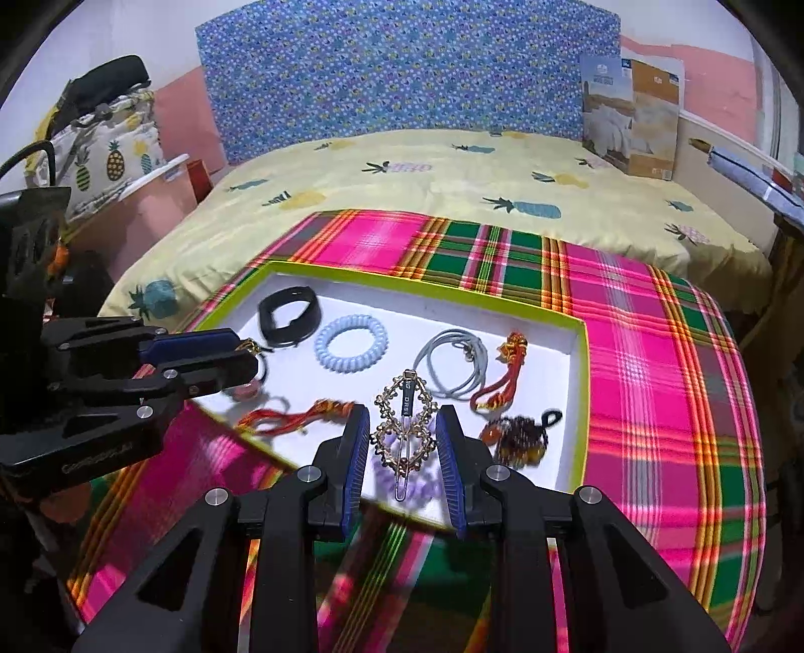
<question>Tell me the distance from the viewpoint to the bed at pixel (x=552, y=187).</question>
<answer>~0.668 m</answer>
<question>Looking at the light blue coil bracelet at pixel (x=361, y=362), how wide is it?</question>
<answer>~0.055 m</answer>
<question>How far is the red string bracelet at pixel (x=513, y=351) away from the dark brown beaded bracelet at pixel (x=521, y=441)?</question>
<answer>~0.075 m</answer>
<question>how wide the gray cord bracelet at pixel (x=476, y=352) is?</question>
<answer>~0.044 m</answer>
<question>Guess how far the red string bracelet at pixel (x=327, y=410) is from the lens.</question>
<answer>~0.180 m</answer>
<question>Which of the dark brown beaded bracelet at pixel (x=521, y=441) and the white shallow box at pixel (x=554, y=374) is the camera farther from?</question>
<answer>the white shallow box</answer>
